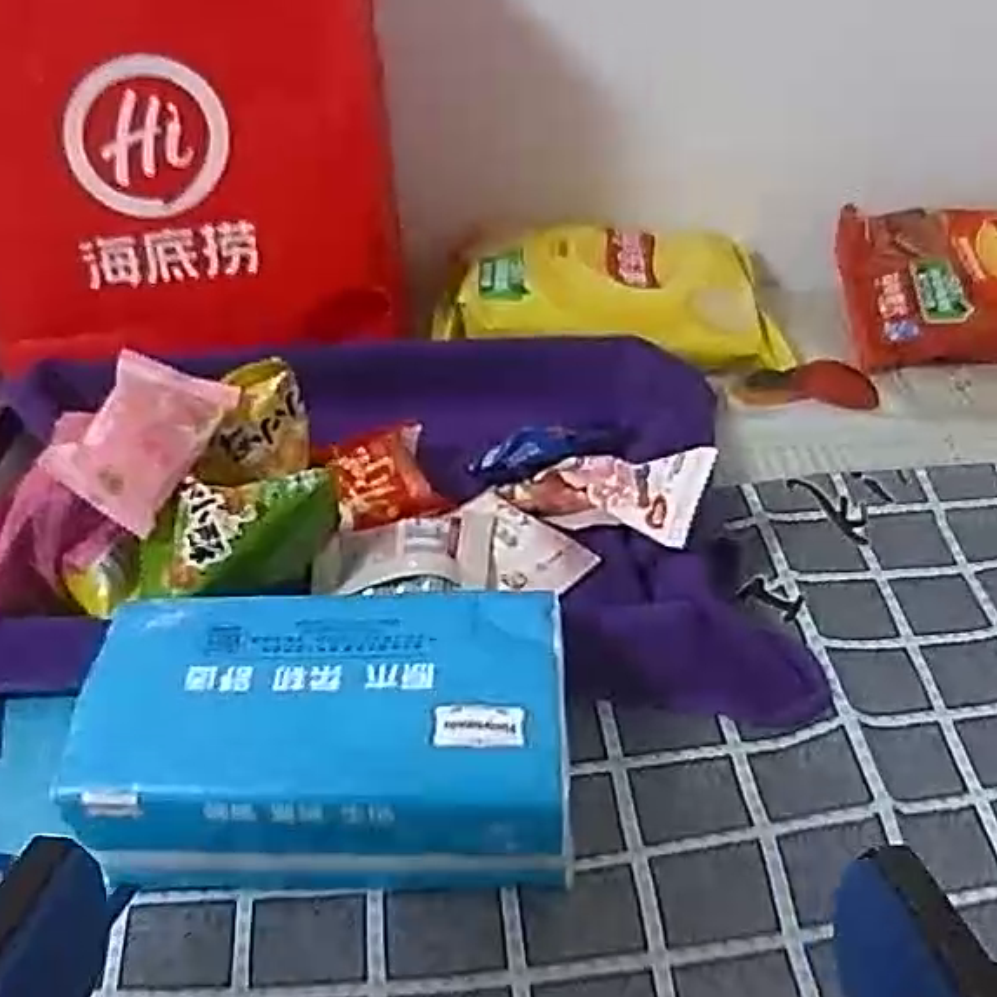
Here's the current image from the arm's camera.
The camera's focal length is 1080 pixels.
Query: Were the yellow chip bag at (688, 291) exchanged with an item placed at the very middle of the picture, in which direction, left or right, would the item be carried?
Result: right
Query: A vertical line starts at the photo's centre and slides sideways. To reach a side edge without ever crossing the blue tissue pack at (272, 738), which way should it slide, right or left?
Result: right
Query: Which border of the frame, left or right, lies nearest the yellow chip bag at (688, 291)?
Result: right
